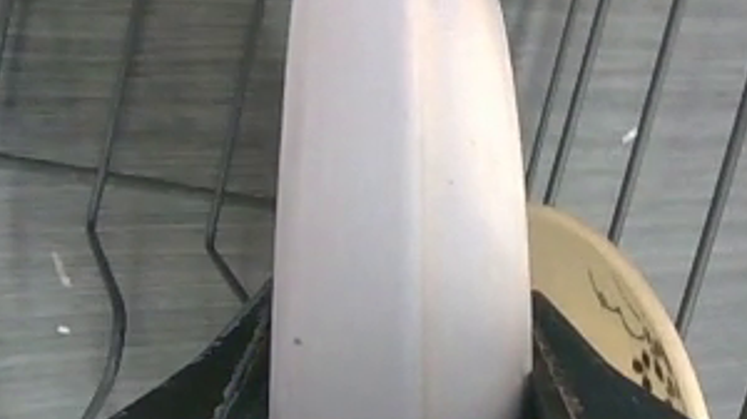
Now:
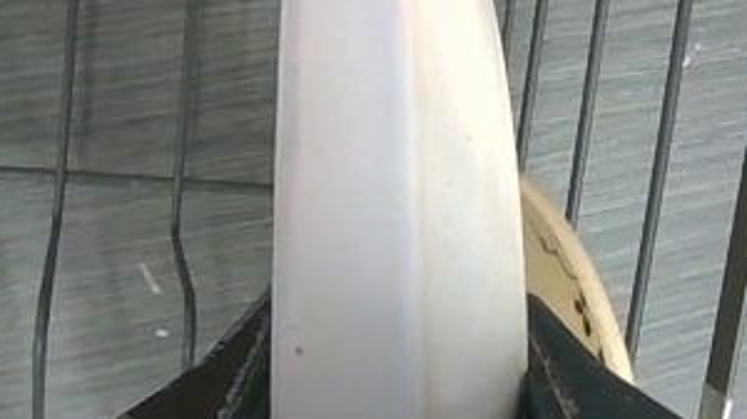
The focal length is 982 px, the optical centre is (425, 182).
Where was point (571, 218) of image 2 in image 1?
hidden
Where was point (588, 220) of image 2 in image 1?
hidden
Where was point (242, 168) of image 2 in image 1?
[182, 167]
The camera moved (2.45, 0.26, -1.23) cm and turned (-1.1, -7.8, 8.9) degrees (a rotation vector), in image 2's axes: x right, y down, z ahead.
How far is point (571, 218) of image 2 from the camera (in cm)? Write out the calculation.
Match in image 1: hidden, so can't triangulate
Estimated depth ~ 33.3 cm
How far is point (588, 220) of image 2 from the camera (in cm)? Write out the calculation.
Match in image 1: hidden, so can't triangulate
Estimated depth ~ 33.6 cm
